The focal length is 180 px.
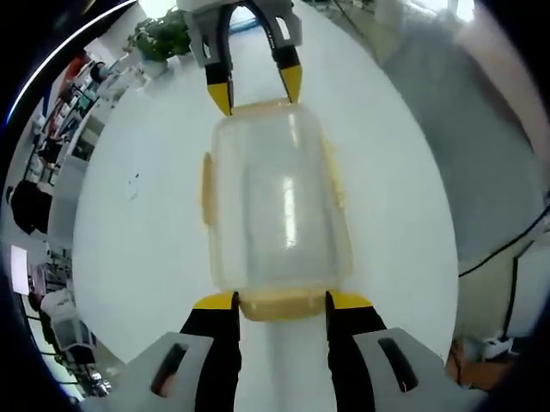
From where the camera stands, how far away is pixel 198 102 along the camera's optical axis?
1.132 feet

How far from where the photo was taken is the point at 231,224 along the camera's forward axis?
0.666 feet

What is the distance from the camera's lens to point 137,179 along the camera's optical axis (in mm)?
320

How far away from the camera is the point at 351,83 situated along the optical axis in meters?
0.279

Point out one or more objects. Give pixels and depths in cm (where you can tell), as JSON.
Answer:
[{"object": "clear container lid", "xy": [289, 210]}, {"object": "white table", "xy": [155, 257], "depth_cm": 25.5}]

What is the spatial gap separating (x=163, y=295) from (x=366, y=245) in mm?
320

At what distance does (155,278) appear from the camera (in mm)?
245

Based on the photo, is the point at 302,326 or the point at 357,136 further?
the point at 357,136

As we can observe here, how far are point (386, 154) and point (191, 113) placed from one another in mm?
396

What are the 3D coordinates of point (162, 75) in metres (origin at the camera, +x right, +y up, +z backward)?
(-0.497, 0.553, -0.496)

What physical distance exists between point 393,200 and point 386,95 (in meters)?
0.216

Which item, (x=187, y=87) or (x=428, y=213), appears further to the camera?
(x=187, y=87)

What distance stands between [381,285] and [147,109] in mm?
743

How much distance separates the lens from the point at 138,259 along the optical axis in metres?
0.263

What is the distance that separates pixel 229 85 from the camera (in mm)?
148

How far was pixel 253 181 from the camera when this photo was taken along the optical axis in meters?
0.214

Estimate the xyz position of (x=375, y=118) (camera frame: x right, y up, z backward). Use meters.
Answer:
(0.157, 0.146, -0.248)

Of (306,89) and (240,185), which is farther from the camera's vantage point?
(306,89)
